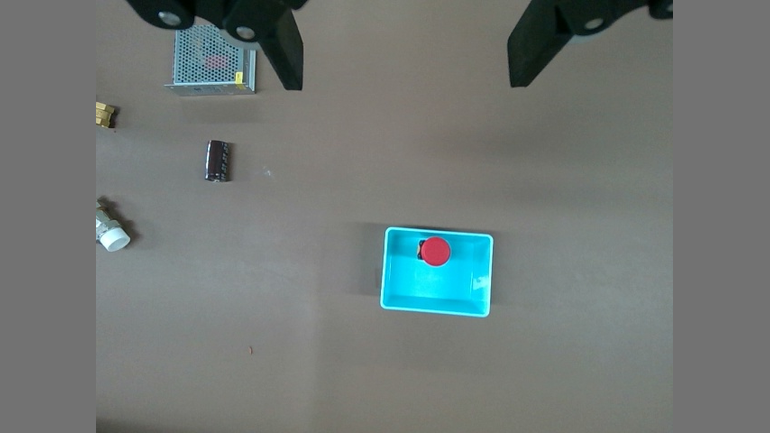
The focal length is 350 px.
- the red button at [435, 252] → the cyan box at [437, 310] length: 7.9cm
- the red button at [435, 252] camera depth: 45.7cm
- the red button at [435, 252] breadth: 4.2cm
